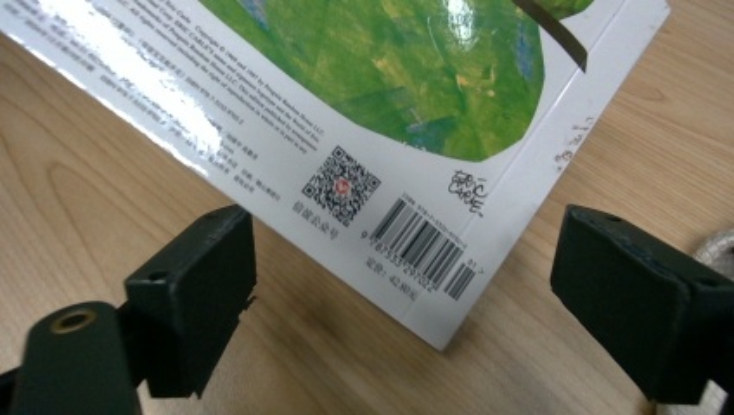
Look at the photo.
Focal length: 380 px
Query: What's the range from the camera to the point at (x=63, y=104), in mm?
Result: Around 148mm
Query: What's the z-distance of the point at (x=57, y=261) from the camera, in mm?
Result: Around 116mm
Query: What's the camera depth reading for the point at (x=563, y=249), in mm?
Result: Around 83mm
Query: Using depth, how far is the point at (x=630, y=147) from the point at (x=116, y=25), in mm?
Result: Around 197mm
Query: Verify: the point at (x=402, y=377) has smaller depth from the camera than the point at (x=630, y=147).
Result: Yes
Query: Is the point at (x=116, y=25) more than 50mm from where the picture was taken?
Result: Yes
